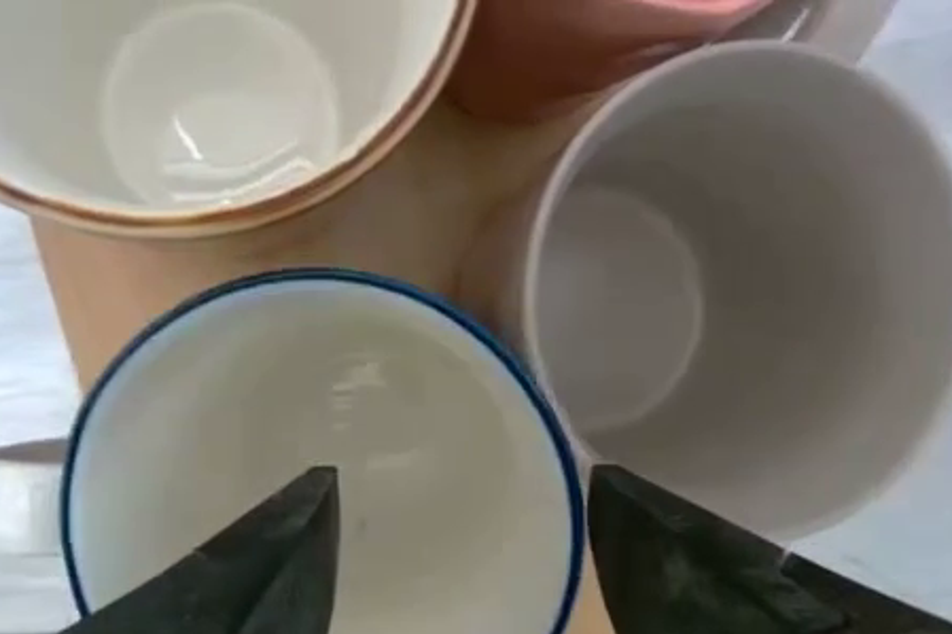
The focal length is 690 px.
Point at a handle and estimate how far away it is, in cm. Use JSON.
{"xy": [15, 509], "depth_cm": 25.2}
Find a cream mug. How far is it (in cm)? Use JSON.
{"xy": [719, 278], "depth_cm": 22.9}
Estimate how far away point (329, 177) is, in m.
0.12
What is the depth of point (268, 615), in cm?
6.9
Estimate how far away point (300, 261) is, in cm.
22.2
